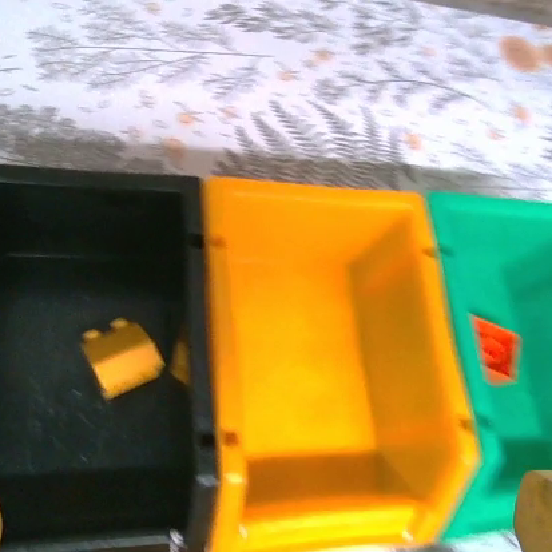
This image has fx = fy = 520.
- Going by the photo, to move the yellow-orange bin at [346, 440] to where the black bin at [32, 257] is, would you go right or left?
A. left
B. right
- A
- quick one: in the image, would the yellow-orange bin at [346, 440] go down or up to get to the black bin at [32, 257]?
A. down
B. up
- B
